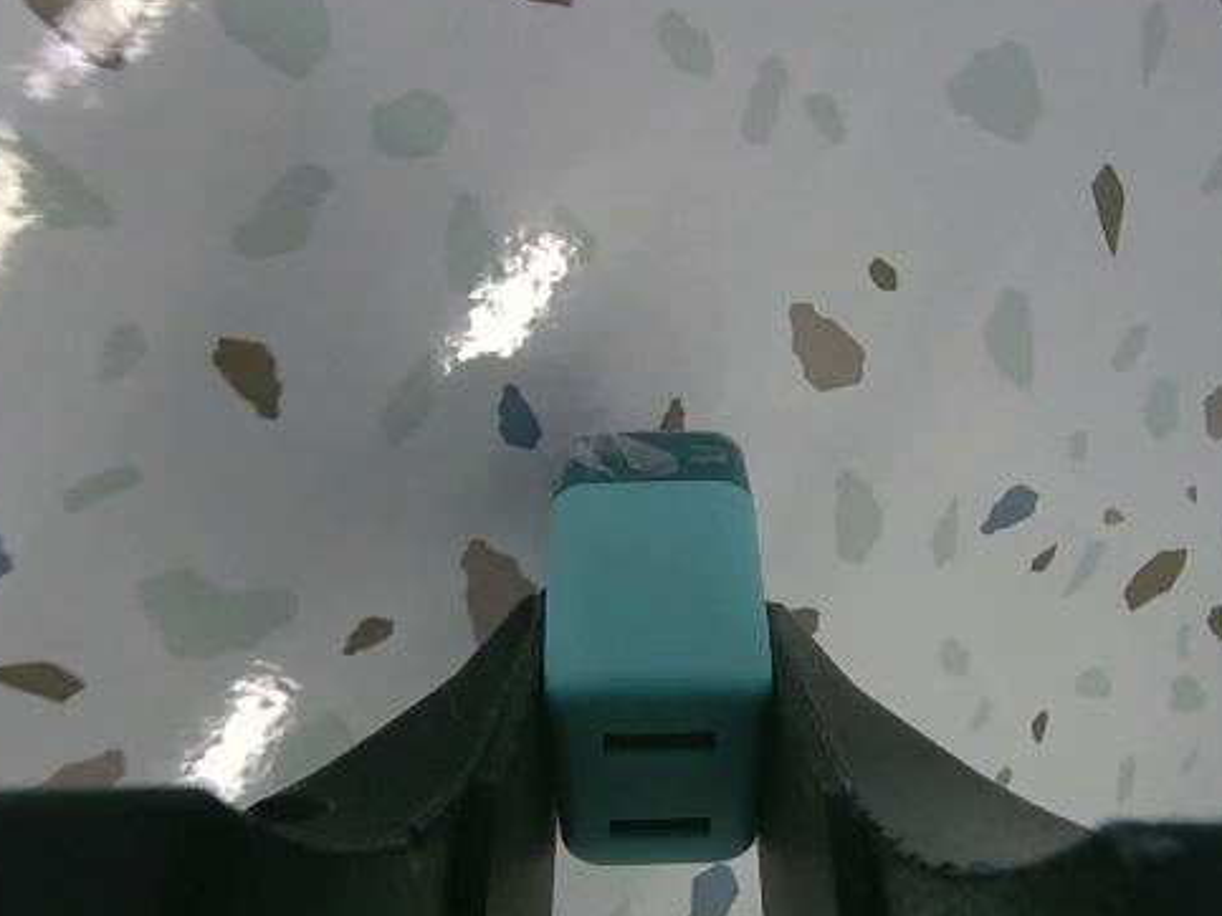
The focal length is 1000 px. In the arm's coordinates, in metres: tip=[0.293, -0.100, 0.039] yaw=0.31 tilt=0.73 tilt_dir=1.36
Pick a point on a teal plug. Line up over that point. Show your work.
Teal plug: pixel (651, 646)
Going straight down, the gripper lands at: (661, 628)
Offset right in the image ≈ -0.011 m
Offset up in the image ≈ 0.008 m
Image right, in the arm's axes = (cos(yaw), sin(yaw)) = (cos(0.31), sin(0.31)) = (0.952, 0.305)
Image up, in the arm's axes = (-sin(yaw), cos(yaw)) = (-0.305, 0.952)
Move = offset right × image right + offset up × image up = -0.011 × (0.952, 0.305) + 0.008 × (-0.305, 0.952) = (-0.013, 0.004) m
Goal = tip + move = (0.293, -0.100) + (-0.013, 0.004) = (0.280, -0.096) m
Distance to move = √((-0.013)² + 0.004²) = 0.014 m
Lined up already (within 0.02 m)? 0.014 < 0.02, so yes
